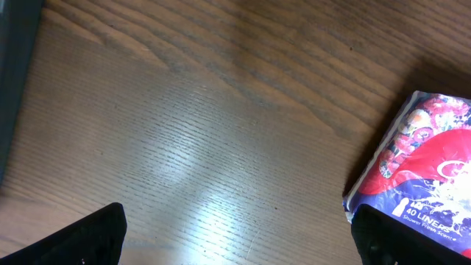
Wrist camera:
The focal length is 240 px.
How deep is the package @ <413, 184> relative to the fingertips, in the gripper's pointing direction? In the gripper's forward direction, the gap from the tips to the package @ <413, 184> measures 2.7 in.
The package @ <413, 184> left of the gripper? No.
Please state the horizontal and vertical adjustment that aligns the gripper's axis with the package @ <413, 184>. To center the package @ <413, 184> on the tool axis, the gripper moves 5.1 in right and 1.5 in down.
